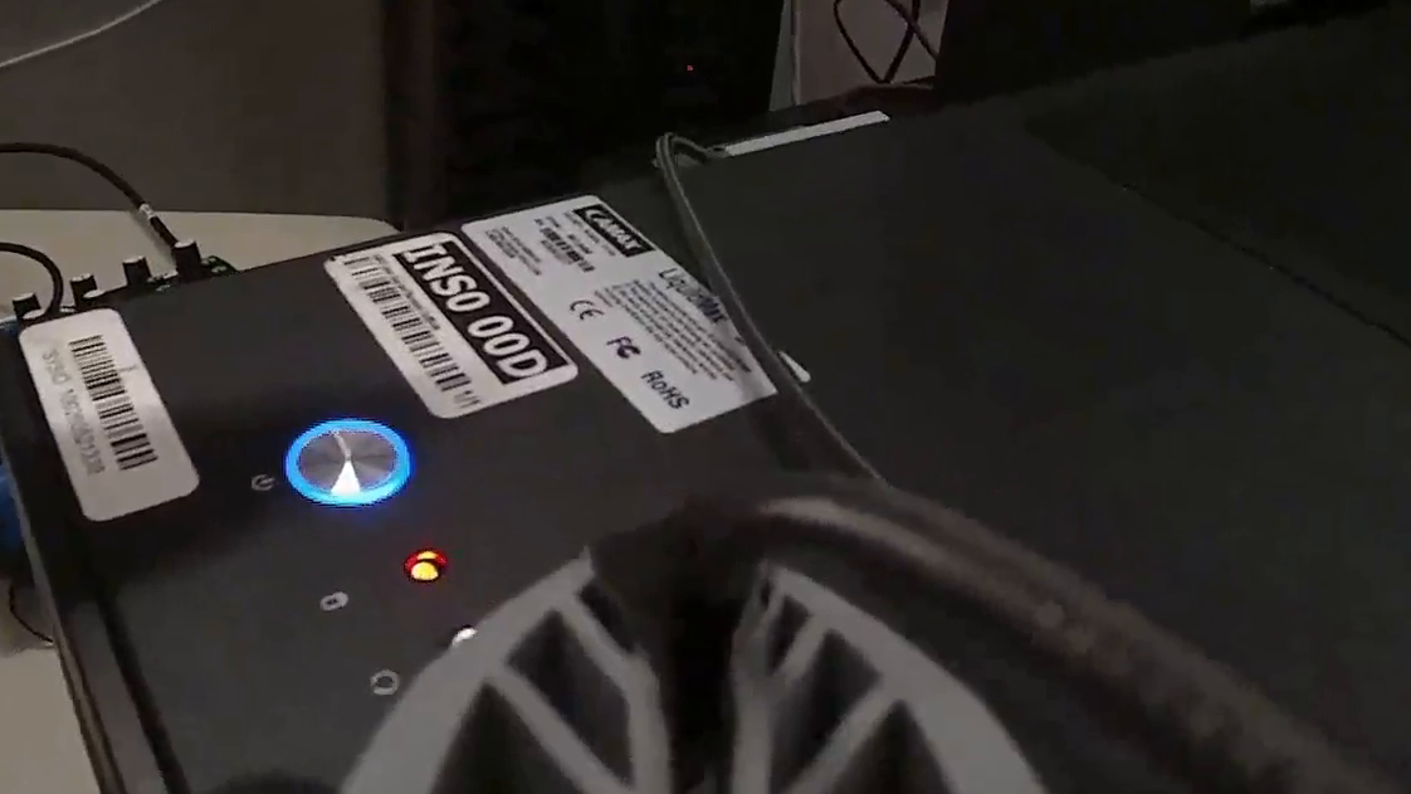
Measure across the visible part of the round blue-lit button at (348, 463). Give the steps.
Actual size ≈ 1.8 cm
Edges: (284, 463), (411, 463)
Size in pixels = 411 - 284 = 127 px
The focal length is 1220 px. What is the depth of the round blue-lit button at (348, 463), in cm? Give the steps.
Depth = focal length · actual size / size in pixels = 1220 · 1.8 / 127 = 17.3 cm
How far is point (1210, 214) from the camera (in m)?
0.27
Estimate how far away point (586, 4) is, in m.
1.04
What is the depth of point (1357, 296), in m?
0.24
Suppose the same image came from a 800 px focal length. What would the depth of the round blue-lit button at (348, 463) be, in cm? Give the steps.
Depth = focal length · actual size / size in pixels = 800 · 1.8 / 127 = 11.3 cm
